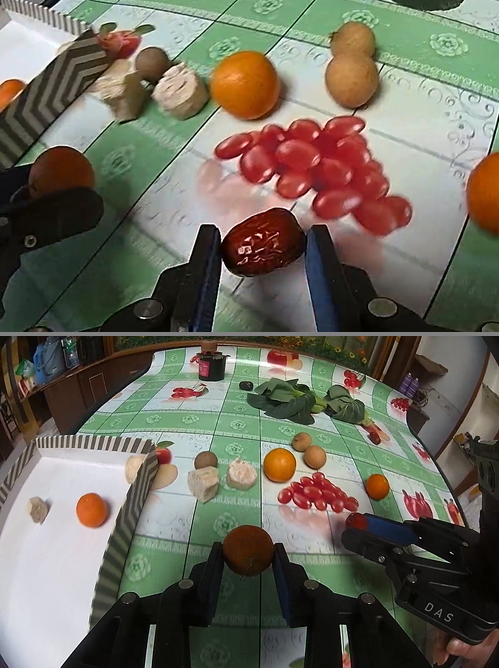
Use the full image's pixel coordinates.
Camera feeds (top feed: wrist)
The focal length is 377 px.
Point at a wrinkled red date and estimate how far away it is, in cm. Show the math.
Position in the image: (262, 248)
Edge pixels: (251, 216), (273, 270)
Apparent size = sqrt((273 - 251)**2 + (270 - 216)**2) = 58 px
Actual size ~ 1.9 cm
Distance = focal length * actual size / apparent size = 377 * 1.9 / 58 = 12.3 cm
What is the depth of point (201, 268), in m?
0.096
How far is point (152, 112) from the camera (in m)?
0.213
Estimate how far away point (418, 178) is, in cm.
14.9
